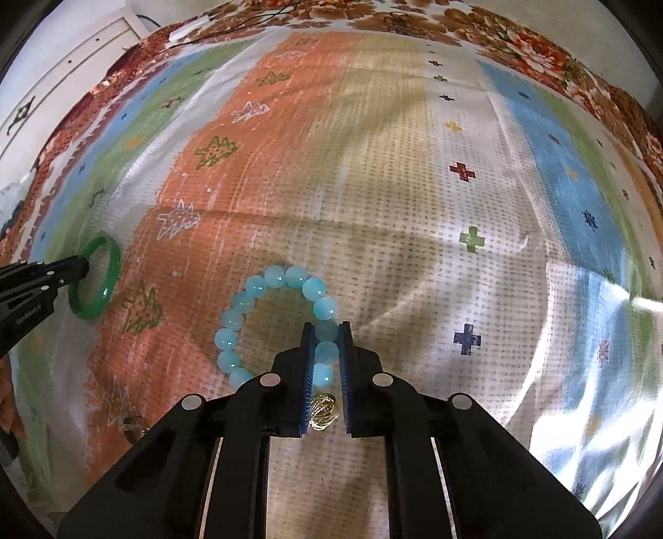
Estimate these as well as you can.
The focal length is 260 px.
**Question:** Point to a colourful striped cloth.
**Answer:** [414, 166]

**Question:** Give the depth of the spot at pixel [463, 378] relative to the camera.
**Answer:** 104 mm

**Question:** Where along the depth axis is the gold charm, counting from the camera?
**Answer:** 106 mm

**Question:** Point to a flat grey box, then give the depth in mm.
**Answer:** I can't spot any flat grey box.

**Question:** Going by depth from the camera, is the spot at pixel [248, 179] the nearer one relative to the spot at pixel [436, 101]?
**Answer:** Yep

